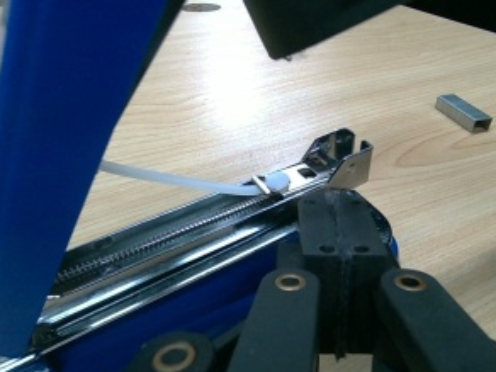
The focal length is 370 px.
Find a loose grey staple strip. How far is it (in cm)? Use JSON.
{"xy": [464, 111], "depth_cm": 21.8}
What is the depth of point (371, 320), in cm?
7.5
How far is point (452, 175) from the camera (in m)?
0.178
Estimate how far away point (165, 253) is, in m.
0.091
